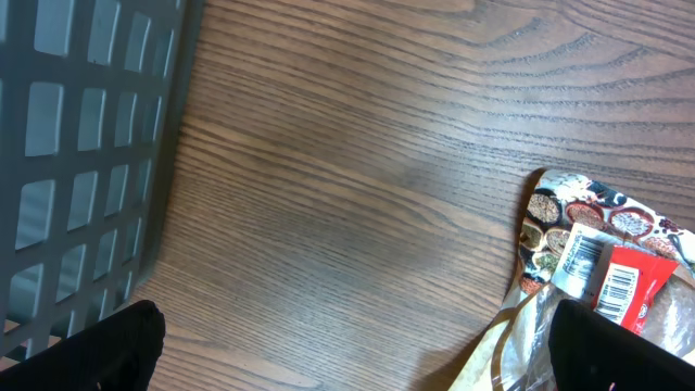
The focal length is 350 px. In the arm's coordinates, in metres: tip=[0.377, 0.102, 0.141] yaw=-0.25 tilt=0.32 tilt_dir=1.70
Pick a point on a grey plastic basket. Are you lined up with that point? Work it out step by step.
Grey plastic basket: pixel (92, 98)
Where the gripper would land: (375, 213)
Offset right in the picture ≈ -0.116 m
Offset up in the picture ≈ 0.065 m
Picture right, in the arm's axes = (cos(yaw), sin(yaw)) = (cos(-0.25), sin(-0.25)) = (0.969, -0.247)
Picture up, in the arm's axes = (-sin(yaw), cos(yaw)) = (0.247, 0.969)
Move = offset right * picture right + offset up * picture up = -0.116 * (0.969, -0.247) + 0.065 * (0.247, 0.969) = (-0.096, 0.092) m
Target = tip + move = (0.377, 0.102) + (-0.096, 0.092) = (0.281, 0.194) m
Length of the move = sqrt((-0.096)^2 + 0.092^2) = 0.133 m
Lined up (within 0.02 m)? 0.133 >= 0.02, so no
